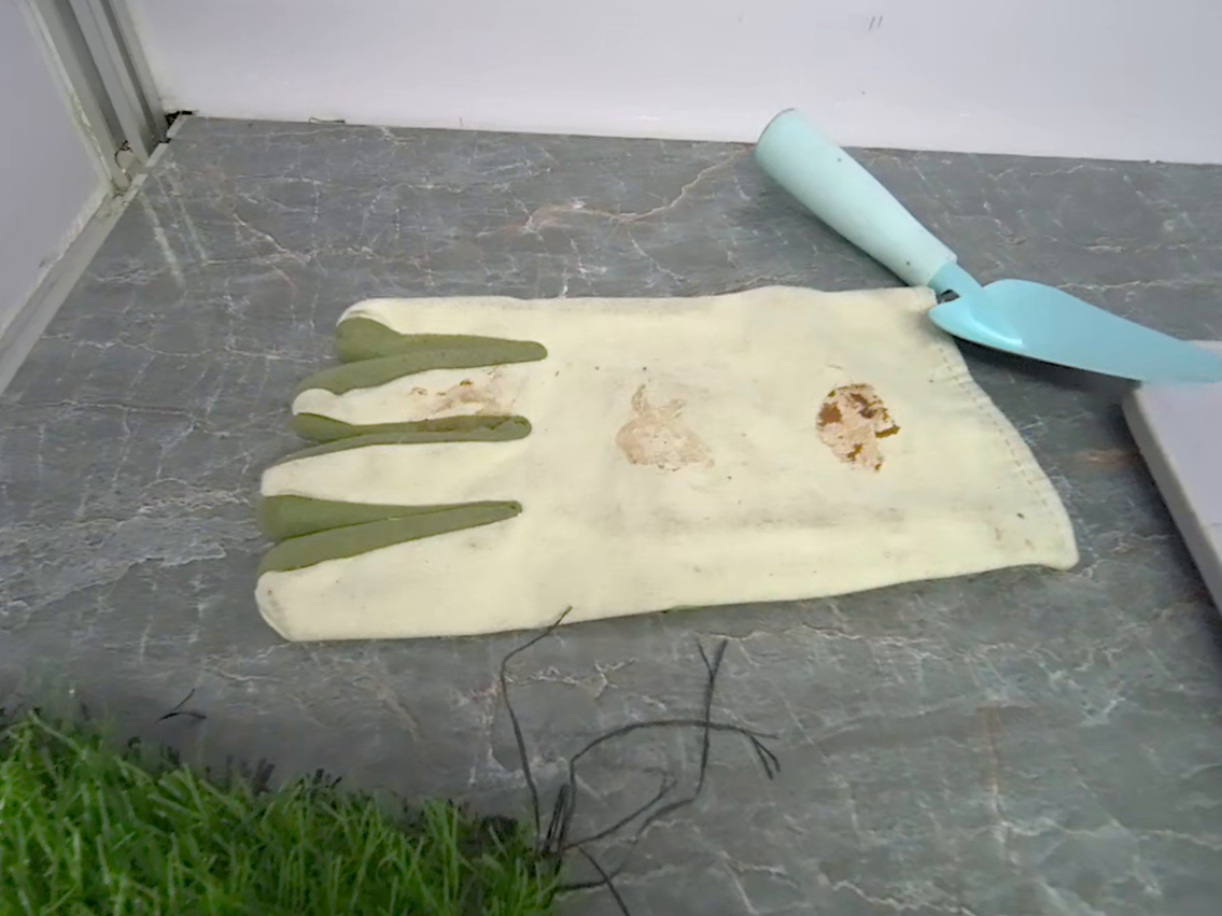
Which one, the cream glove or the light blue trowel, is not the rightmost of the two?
The cream glove
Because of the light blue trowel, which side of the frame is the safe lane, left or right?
Left
